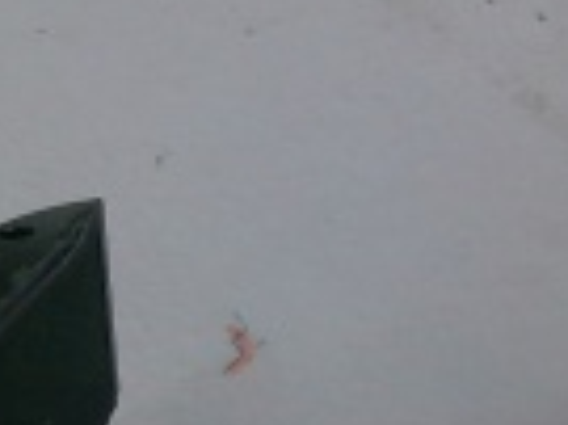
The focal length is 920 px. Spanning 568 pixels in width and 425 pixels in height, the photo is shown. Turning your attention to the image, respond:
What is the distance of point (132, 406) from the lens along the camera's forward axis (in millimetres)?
173

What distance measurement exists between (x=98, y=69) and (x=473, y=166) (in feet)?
0.319

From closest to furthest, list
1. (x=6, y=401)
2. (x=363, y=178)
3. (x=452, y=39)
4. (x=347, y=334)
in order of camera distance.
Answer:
(x=6, y=401)
(x=347, y=334)
(x=363, y=178)
(x=452, y=39)

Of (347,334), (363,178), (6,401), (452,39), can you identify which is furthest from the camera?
(452,39)

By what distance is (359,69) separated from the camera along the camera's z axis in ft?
0.749

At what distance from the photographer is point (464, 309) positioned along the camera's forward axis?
181mm

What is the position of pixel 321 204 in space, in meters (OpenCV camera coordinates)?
(0.009, -0.002, 0.201)

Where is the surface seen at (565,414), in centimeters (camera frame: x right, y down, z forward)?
(5.2, 3.7, 16.6)

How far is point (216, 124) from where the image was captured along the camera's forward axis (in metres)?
0.219

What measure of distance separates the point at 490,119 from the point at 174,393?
98mm

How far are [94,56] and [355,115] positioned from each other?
2.77 inches

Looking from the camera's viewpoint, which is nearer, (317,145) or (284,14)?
(317,145)

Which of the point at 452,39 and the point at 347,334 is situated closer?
the point at 347,334

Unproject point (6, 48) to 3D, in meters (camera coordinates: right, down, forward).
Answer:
(-0.072, -0.043, 0.242)

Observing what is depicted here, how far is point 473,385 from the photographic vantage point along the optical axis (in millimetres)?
171

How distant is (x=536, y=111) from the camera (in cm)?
21.5

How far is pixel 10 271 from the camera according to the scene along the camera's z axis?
8.8cm

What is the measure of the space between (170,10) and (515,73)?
0.093 meters

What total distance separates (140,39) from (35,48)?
27 millimetres

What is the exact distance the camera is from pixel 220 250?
19.5 centimetres

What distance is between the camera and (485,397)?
0.169 meters

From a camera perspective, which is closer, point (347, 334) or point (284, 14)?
point (347, 334)

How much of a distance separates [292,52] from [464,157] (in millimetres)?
55
